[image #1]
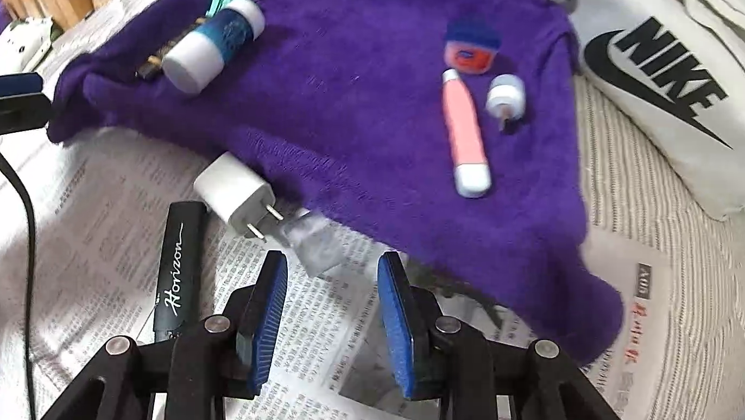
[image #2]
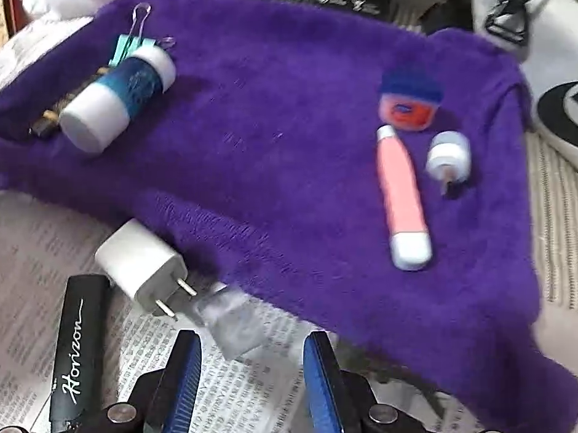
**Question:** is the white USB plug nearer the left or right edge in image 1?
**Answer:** Left

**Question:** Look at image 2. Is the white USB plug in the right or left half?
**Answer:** Left

